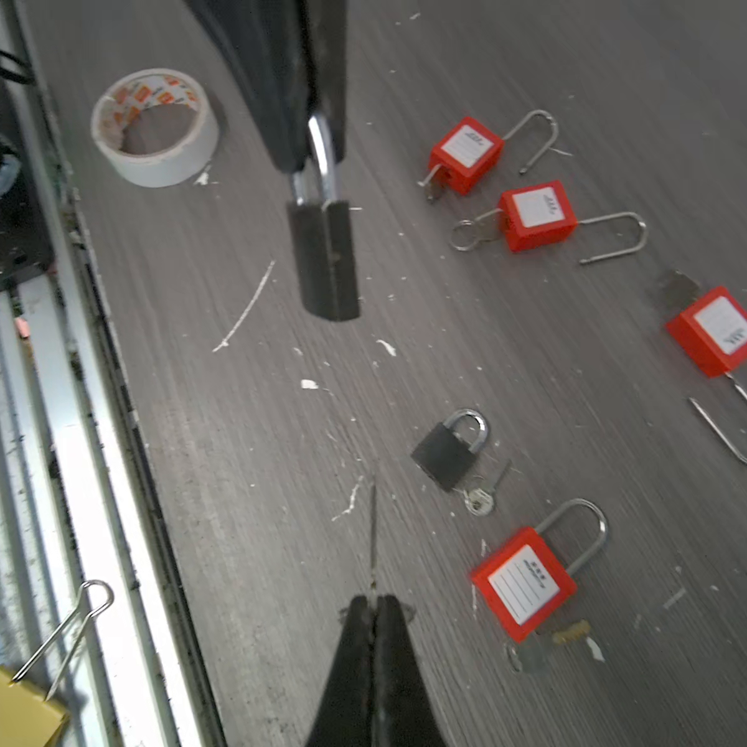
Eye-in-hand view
> So if the red lock at (x=465, y=154) were to go to where the padlock at (x=523, y=582) is, what's that move in the camera's left/right, up/down and forward/back?
a: right: 0.014 meters, up: 0.267 meters, back: 0.084 meters
b: right: 0.014 meters, down: 0.267 meters, back: 0.084 meters
b: right: 0.014 meters, down: 0.267 meters, back: 0.084 meters
> Toward the thin silver key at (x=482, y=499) in the image: is the red lock moved up or down?
a: up
b: down
b: down
